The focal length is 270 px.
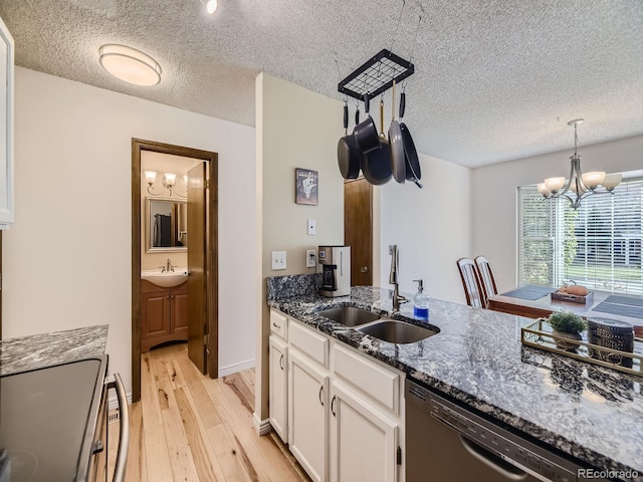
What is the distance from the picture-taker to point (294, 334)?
155cm

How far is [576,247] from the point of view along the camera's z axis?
3654 mm

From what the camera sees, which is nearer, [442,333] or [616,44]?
[442,333]

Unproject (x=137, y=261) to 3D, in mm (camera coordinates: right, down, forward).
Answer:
(-1453, 162, 2158)

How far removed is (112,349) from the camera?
6.78 ft

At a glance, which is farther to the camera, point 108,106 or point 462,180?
point 462,180

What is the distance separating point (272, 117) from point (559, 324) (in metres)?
1.87

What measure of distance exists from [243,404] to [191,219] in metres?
1.85

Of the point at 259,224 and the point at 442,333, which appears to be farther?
the point at 259,224

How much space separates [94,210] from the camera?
78.9 inches

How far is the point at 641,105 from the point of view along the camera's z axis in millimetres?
2303

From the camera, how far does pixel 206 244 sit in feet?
8.39

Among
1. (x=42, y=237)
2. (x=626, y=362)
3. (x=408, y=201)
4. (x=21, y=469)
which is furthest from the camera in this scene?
(x=408, y=201)

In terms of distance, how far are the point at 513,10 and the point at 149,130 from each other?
97.9 inches

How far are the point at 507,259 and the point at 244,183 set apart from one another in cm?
387

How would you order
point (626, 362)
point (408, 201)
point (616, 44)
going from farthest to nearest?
point (408, 201), point (616, 44), point (626, 362)

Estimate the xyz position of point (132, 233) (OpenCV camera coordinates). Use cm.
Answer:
(-148, -6, 214)

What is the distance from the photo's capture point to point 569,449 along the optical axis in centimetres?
58

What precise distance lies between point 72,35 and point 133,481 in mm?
2428

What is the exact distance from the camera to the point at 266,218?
5.99 ft

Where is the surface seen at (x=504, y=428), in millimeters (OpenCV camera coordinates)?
(460, 470, 687)

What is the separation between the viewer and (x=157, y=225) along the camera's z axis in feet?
11.7

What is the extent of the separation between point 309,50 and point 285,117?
435 millimetres
